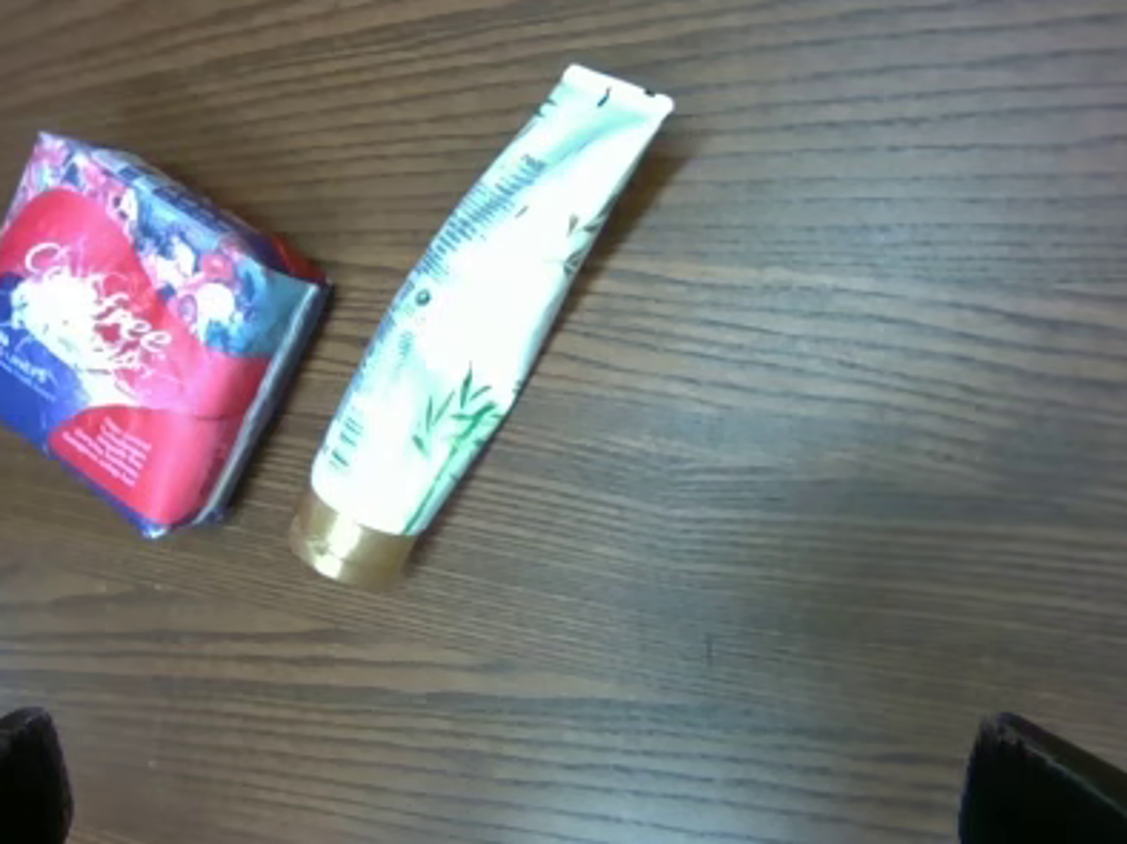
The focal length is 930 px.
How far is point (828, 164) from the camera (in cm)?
33.2
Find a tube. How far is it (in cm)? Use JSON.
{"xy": [476, 307], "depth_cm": 33.2}
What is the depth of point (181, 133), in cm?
42.1
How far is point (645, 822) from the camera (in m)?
0.358
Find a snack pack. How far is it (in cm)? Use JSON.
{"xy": [147, 313], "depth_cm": 35.3}
